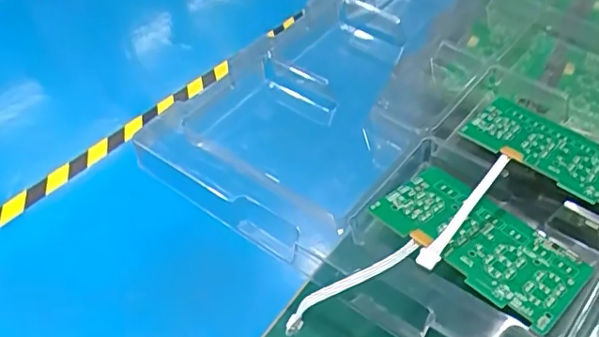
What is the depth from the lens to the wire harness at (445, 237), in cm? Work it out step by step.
Edges: (510, 158), (421, 266)
True size across the view ≈ 9.1 cm
Size in pixels = √((510 - 421)² + (266 - 158)²) = 140 px
Focal length ≈ 580 px
Depth = focal length · true size / size in pixels = 580 · 9.1 / 140 = 37.7 cm
